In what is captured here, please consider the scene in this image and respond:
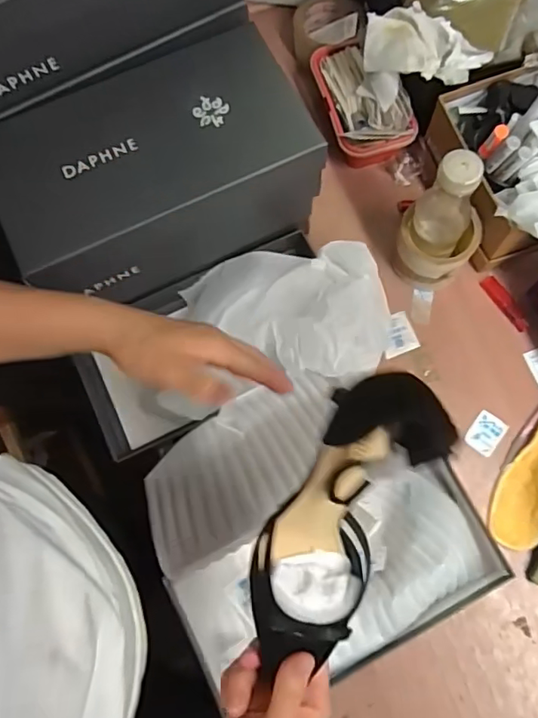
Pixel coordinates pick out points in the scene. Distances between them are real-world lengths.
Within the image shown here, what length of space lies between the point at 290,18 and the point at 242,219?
420 mm

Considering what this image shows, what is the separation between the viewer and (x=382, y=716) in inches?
22.08

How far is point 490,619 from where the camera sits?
0.58m

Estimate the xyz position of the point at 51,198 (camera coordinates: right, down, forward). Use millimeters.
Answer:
(-193, -145, 514)

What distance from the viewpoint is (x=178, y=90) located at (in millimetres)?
536

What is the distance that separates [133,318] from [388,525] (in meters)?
0.36

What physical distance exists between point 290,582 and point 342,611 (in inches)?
1.57

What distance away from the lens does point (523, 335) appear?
2.129ft

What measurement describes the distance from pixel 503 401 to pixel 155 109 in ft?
1.64

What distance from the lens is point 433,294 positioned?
673 millimetres

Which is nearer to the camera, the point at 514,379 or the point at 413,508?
the point at 413,508

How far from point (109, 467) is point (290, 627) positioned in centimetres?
95.6

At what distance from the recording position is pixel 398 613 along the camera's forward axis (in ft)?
1.68

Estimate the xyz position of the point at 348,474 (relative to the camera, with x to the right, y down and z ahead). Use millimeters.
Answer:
(51, 71, 340)

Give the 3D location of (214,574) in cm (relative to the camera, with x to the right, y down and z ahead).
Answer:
(-5.5, 23.1, 60.2)

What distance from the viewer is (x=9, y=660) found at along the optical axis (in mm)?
319

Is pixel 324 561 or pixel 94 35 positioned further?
pixel 94 35

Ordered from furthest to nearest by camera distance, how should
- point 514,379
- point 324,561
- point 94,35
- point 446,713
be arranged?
point 514,379 → point 446,713 → point 94,35 → point 324,561

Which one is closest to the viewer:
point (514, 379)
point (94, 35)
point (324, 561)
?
point (324, 561)

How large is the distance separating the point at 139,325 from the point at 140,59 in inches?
11.84

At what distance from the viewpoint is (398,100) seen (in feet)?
2.15

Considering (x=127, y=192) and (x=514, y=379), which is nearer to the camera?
(x=127, y=192)

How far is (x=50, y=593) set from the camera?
36.6 cm
